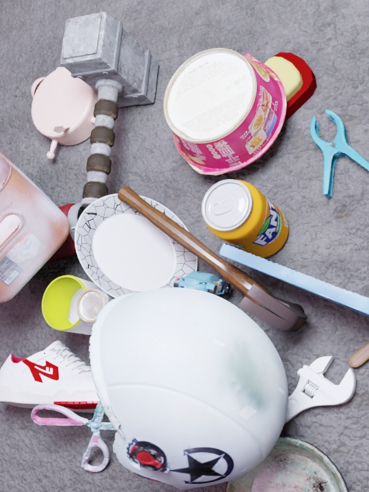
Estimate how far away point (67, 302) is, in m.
0.923
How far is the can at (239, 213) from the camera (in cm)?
84.0
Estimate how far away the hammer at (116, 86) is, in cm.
97.5
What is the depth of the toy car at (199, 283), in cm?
86.9
